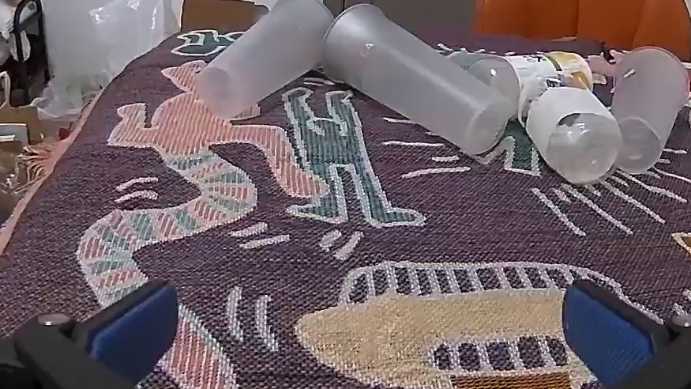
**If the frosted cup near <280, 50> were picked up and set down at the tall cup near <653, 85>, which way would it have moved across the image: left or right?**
Right

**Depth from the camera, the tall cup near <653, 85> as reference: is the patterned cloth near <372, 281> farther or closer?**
Closer

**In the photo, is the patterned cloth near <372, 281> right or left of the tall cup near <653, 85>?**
Left

